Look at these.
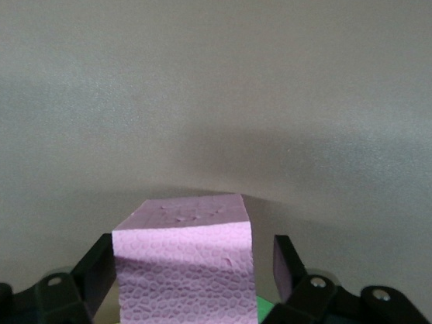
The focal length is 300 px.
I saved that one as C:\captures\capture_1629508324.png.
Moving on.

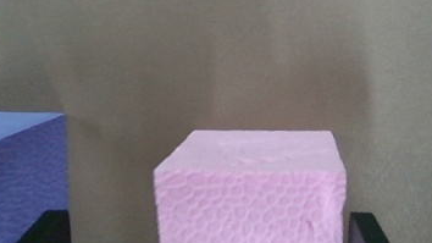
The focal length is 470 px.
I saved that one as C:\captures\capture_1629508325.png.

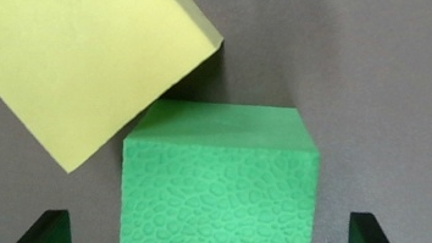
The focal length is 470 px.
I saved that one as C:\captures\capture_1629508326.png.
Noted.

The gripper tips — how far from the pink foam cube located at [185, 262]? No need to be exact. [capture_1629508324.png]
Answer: 4 cm
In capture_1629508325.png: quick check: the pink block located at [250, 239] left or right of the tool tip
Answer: right
